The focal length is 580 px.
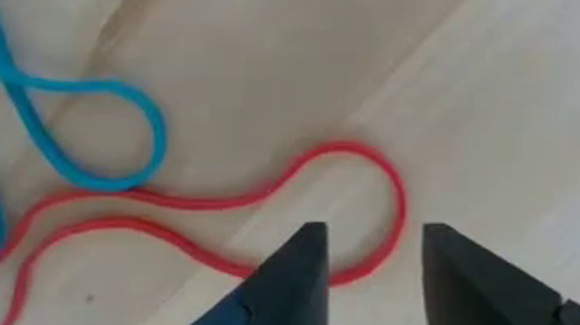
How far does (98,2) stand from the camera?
0.120 m

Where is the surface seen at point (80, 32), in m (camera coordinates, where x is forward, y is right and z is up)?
(0.123, -0.044, 0.028)

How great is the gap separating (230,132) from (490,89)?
5.6 cm

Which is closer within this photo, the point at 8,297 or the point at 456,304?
the point at 456,304

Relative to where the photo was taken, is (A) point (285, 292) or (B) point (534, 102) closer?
(A) point (285, 292)

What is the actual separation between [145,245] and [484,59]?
8.7 centimetres

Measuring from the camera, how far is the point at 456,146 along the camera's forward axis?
12.3 cm

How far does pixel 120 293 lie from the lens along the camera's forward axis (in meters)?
0.141

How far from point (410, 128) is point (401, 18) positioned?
23mm

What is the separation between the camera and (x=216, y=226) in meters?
0.134

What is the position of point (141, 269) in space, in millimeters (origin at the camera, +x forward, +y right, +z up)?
(139, -35, -25)

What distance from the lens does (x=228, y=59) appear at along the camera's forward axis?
12.2 centimetres

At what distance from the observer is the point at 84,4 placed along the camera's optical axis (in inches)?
4.75

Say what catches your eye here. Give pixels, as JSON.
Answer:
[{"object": "red band", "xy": [344, 178]}]

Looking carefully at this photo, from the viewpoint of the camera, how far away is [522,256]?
130 millimetres

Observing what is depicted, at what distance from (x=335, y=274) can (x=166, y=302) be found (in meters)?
0.042

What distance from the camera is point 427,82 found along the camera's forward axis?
0.120 m

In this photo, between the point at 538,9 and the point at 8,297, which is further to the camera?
the point at 8,297
